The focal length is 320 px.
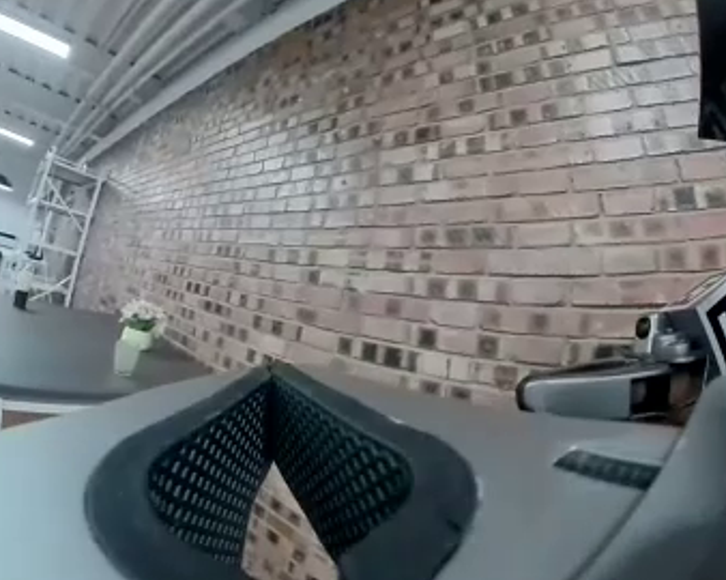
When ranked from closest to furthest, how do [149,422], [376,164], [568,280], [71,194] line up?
[149,422]
[568,280]
[376,164]
[71,194]

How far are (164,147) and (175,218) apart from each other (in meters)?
0.76

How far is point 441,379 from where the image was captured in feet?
2.62

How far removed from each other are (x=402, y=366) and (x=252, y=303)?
58.8 centimetres

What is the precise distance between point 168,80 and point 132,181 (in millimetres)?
1301

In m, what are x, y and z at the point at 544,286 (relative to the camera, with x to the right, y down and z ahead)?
(0.392, 0.008, 0.706)

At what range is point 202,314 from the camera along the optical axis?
128.6 cm

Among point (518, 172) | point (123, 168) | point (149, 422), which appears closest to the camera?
point (149, 422)

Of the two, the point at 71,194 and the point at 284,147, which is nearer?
the point at 284,147

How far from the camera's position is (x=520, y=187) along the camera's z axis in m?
0.74

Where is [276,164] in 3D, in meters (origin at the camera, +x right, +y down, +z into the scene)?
(-0.332, -0.489, 1.171)

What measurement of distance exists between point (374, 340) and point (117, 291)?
1.96m

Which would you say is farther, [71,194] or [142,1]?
[71,194]

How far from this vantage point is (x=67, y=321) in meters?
1.14

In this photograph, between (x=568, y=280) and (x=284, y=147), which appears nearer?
(x=568, y=280)

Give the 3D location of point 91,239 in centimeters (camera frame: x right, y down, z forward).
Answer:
(-266.2, -35.5, 248.4)

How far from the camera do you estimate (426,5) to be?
87.8 cm

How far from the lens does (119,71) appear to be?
196.1 cm

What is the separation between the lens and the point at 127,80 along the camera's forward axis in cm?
178.9

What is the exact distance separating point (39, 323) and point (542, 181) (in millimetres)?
1774

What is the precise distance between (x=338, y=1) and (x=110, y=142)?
3361 millimetres

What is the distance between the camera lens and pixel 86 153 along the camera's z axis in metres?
3.43

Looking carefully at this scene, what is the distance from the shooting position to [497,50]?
76.3cm
